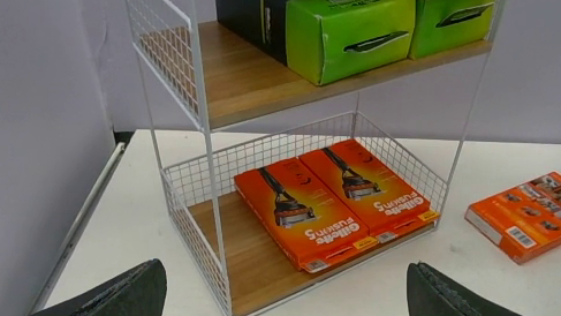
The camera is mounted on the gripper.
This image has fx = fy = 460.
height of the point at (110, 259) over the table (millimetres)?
0 mm.
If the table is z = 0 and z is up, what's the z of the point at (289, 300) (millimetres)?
0 mm.
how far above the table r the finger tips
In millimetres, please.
301 mm.
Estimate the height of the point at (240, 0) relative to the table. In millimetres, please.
279 mm.
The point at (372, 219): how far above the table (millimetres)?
38 mm.
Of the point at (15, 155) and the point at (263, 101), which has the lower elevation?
The point at (15, 155).
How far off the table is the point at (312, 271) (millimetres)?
30 mm.
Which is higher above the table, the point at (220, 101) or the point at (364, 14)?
The point at (364, 14).
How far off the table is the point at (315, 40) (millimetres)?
282 mm.
